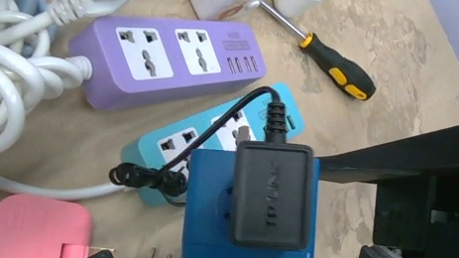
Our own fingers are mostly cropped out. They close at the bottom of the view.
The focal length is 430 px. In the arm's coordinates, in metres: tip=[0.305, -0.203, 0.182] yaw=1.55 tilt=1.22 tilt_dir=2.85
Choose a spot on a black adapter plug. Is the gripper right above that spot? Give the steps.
Black adapter plug: pixel (273, 172)
Where the gripper would land: (243, 253)
Offset right in the picture ≈ -0.002 m
Offset up in the picture ≈ 0.023 m
Picture right, in the arm's axes = (cos(yaw), sin(yaw)) = (cos(1.55), sin(1.55)) = (0.021, 1.000)
Picture up, in the arm's axes = (-sin(yaw), cos(yaw)) = (-1.000, 0.021)
Move = offset right · picture right + offset up · picture up = -0.002 · (0.021, 1.000) + 0.023 · (-1.000, 0.021) = (-0.023, -0.002) m
Goal = tip + move = (0.305, -0.203) + (-0.023, -0.002) = (0.282, -0.205) m
Distance to move = √((-0.023)² + (-0.002)²) = 0.023 m
Lined up (within 0.02 m)? 0.023 ≥ 0.02, so no
